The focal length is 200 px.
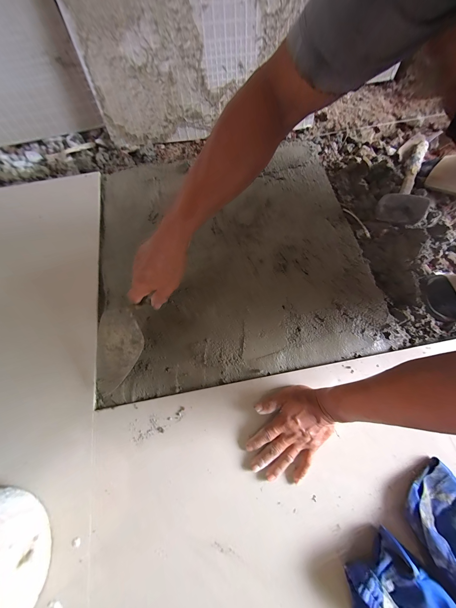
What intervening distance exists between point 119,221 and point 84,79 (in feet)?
1.32

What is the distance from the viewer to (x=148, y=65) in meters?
0.48

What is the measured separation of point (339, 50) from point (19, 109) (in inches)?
32.74

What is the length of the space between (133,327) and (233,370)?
0.651ft

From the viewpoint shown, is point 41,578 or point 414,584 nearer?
point 414,584

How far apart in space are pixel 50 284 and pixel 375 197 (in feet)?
3.09

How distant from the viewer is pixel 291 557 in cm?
29.5

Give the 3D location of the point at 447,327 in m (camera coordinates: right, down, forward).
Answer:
(0.460, 0.048, 0.419)

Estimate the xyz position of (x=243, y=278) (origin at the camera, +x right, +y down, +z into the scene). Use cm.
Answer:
(3.4, -5.7, 44.6)

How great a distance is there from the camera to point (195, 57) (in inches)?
18.78

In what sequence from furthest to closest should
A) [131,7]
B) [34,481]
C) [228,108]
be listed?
[131,7] > [34,481] > [228,108]

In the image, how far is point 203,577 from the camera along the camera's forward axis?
29.3 cm

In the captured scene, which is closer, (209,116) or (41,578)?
(41,578)

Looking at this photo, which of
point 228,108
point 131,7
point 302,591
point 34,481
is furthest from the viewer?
point 131,7

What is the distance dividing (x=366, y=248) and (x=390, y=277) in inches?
3.33

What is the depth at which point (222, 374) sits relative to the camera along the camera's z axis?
0.39m

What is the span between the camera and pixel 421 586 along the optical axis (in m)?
0.25

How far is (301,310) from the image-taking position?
0.42m

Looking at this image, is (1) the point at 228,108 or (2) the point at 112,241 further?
(2) the point at 112,241

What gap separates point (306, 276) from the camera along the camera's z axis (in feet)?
1.45

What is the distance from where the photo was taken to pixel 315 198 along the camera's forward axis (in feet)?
1.64

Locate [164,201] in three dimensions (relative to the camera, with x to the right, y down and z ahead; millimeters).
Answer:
(-165, -268, 520)

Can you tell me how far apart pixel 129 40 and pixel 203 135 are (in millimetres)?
228
